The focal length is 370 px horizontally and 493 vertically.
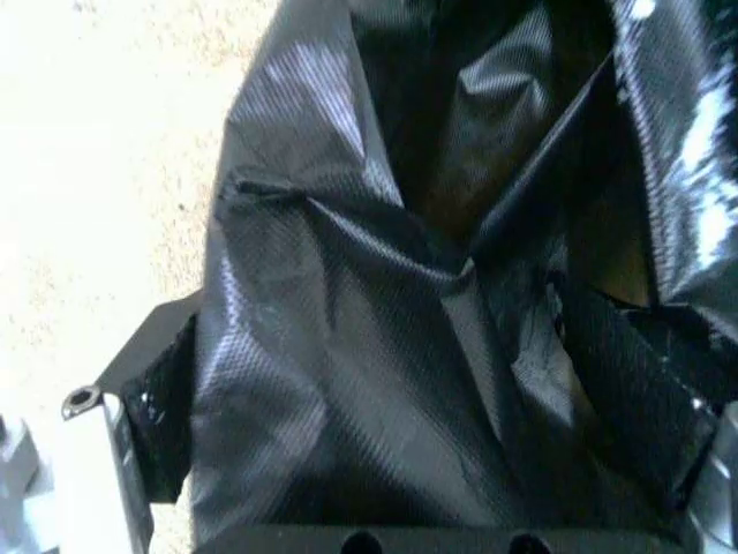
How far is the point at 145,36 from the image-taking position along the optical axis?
36.5 centimetres

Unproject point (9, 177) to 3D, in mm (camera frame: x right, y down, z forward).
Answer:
(-344, -73, 349)

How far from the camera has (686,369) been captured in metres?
0.08

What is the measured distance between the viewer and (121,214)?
1.149ft

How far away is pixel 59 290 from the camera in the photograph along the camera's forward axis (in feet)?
1.12

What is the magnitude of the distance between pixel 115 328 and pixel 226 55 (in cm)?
22.3

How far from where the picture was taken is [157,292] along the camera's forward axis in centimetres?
34.5

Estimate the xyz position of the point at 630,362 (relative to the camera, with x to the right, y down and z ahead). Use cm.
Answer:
(6.2, 1.5, 8.9)

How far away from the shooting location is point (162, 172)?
35.5cm

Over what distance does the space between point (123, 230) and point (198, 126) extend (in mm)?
102

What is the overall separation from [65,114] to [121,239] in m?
0.11

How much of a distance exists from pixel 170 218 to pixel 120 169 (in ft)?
0.20

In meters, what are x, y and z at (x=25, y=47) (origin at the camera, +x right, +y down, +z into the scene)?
(-0.338, -0.171, 0.360)

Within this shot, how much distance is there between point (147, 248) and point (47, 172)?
11.3cm

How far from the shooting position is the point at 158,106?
0.36 m

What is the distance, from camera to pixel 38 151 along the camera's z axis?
0.35m

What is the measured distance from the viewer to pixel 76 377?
1.094 feet

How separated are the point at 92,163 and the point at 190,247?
0.379 feet
